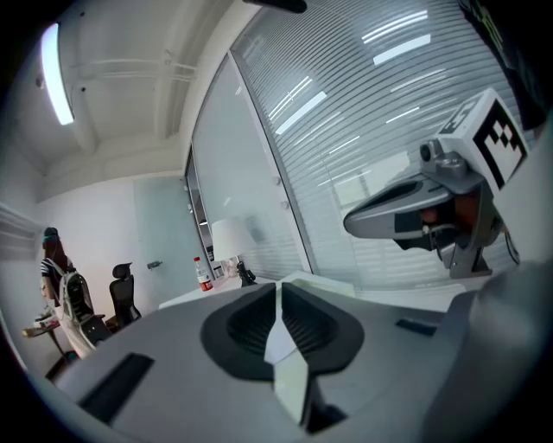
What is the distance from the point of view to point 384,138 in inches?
8.42

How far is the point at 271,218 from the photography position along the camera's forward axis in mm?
540

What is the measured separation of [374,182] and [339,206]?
0.373 ft

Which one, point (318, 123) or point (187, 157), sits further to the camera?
point (187, 157)

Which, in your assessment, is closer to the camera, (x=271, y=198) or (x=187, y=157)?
(x=271, y=198)

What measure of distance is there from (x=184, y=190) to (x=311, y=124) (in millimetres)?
1858

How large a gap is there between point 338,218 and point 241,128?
572mm

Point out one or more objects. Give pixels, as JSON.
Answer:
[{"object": "office chair", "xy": [123, 295]}]

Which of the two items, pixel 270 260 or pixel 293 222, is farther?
pixel 270 260

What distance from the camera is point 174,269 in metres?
1.271

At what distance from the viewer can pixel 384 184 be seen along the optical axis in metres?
0.246

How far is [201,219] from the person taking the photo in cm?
159.2

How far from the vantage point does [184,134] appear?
1242mm

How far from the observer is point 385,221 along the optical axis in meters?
0.084

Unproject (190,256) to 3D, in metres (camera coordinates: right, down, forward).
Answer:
(-1.110, 0.459, 1.440)

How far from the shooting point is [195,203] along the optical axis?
1579 mm

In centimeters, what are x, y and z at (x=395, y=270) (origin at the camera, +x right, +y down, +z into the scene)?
(30.5, 13.1, 26.1)

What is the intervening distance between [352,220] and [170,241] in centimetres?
185.9
